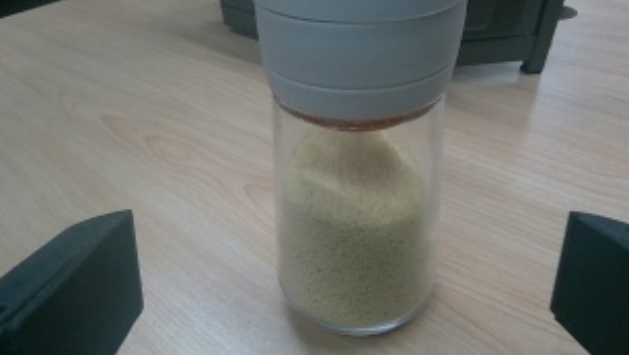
Q: How much more depth does the spot at (623, 25) have than the spot at (321, 163), in centimetres?
A: 35.7 centimeters.
Q: How much more depth does the spot at (83, 161) have than the spot at (216, 333), in centimetres?
A: 13.2 centimeters.
Q: How much more depth does the spot at (473, 177) have than the spot at (403, 23), in centimetres?
A: 19.0 centimeters.
Q: What's the distance between the spot at (83, 161) and the spot at (216, 333), in centimetres?
A: 21.1 centimeters.
Q: If I'm looking through this camera, how far away is the spot at (615, 111), in centimetres?
A: 37.5 centimeters.
Q: How far apart are the spot at (473, 177) and the spot at (623, 25) in real space, point to point, in centimetres?
A: 36.0 centimeters.
Q: Taking depth into account, what's the distance between the spot at (403, 23) and the spot at (321, 163), in centimetres?
A: 5.7 centimeters.
